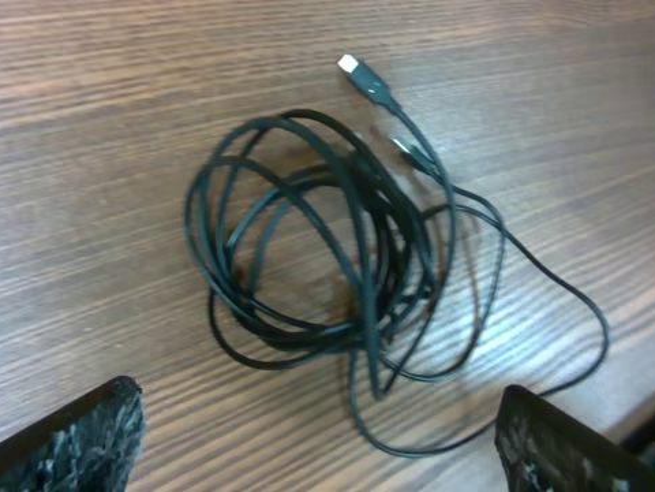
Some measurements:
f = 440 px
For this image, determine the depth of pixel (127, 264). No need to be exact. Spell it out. Twenty centimetres.
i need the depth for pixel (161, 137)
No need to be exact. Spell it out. Twenty centimetres.
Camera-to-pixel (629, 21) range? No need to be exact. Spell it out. Thirty-five centimetres.
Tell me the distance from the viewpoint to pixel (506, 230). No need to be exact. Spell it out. Thirty centimetres.
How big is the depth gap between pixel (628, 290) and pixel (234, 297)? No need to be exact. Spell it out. Sixteen centimetres.
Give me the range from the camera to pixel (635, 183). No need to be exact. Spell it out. Thirty-seven centimetres.
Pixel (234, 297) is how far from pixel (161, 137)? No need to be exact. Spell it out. Eight centimetres.
